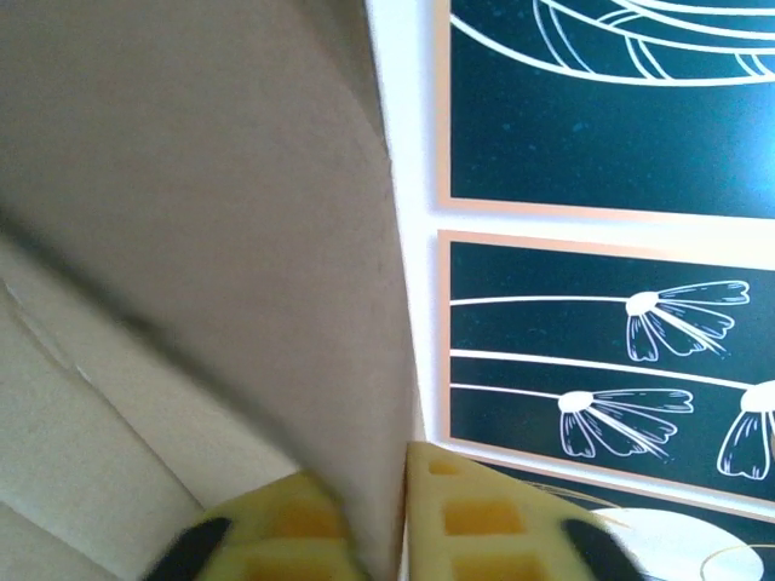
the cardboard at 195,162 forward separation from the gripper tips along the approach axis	49 mm.
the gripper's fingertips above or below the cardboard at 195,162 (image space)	Below.
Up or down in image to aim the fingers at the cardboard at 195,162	Up.
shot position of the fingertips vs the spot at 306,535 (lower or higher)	Higher.
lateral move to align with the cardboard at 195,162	Left by 48 mm.
